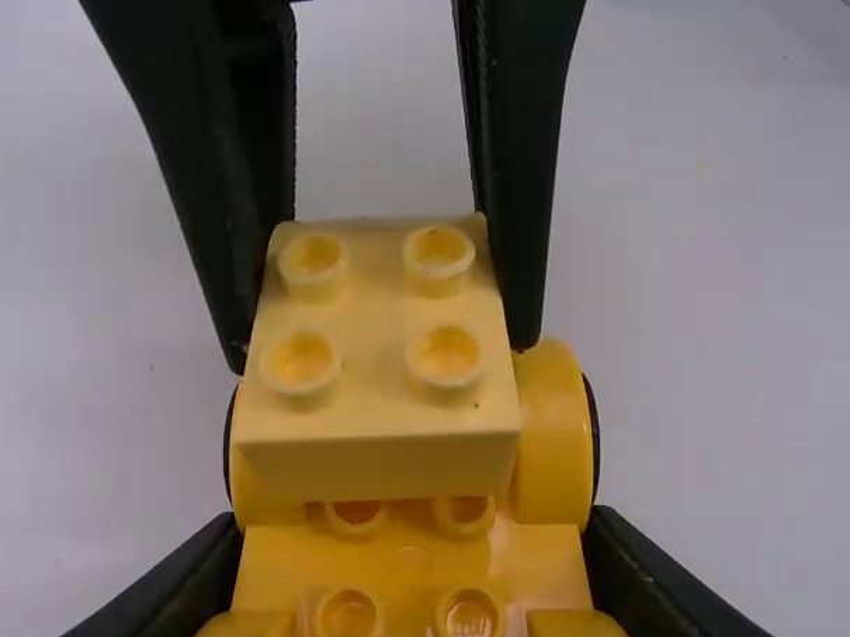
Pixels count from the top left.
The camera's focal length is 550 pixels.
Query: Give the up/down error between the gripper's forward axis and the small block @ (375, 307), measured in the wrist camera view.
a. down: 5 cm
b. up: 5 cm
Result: b
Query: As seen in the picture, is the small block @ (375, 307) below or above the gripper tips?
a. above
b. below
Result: a
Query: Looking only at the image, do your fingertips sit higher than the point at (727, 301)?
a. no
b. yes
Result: a
